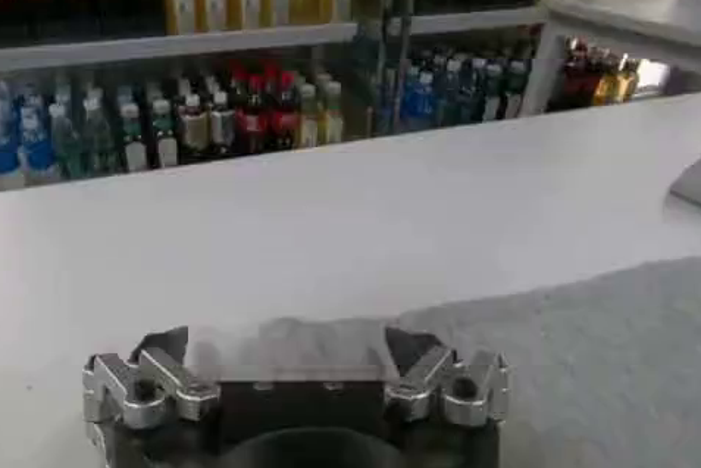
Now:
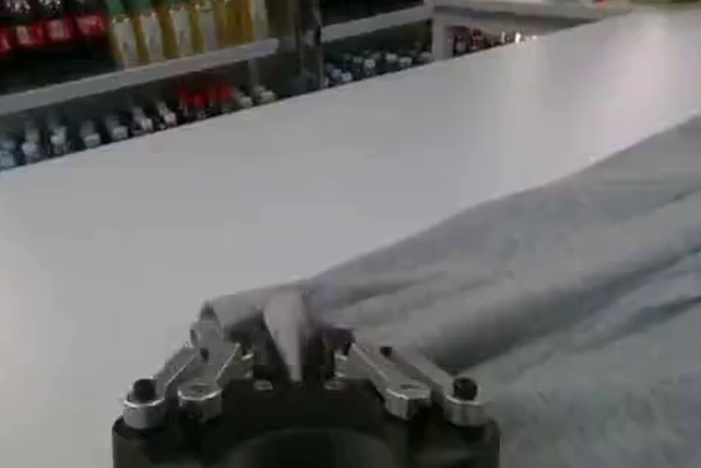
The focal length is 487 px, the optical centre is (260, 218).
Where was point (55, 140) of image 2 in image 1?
[87, 105]
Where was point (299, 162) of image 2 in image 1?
[466, 272]
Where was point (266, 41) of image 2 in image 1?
[344, 25]
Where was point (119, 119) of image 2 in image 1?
[163, 90]
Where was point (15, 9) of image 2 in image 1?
out of view
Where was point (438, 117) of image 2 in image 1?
[667, 214]
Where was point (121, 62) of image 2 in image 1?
[174, 26]
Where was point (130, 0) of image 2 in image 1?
out of view
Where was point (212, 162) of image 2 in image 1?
[322, 240]
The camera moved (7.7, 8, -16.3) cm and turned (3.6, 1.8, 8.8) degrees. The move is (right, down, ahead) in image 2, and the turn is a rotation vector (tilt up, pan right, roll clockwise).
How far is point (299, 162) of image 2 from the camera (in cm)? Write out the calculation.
Match in image 1: (466, 272)
Lens distortion: small
Corrected for the turn = (466, 272) rotated by (-3.6, -1.8, -8.8) degrees = (458, 271)
Disparity in x = 458 - 299 = 159 px
Pixels from centre = 458 - 260 = 198 px
Depth = (focal length * move right - pixels from centre * move ahead) / disparity = (487 * 7.7 - 198 * (-16.3)) / 159 = (3749.9 - (-3227.4)) / 159 = 6977.3 / 159 = 43.9 cm
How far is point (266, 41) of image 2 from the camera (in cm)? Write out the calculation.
Match in image 1: (344, 25)
Lens distortion: small
Corrected for the turn = (344, 25) rotated by (-3.6, -1.8, -8.8) degrees = (299, 51)
Disparity in x = 299 - 266 = 33 px
Pixels from centre = 299 - 260 = 39 px
Depth = (focal length * move right - pixels from centre * move ahead) / disparity = (487 * 7.7 - 39 * (-16.3)) / 33 = (3749.9 - (-635.7)) / 33 = 4385.6 / 33 = 132.9 cm
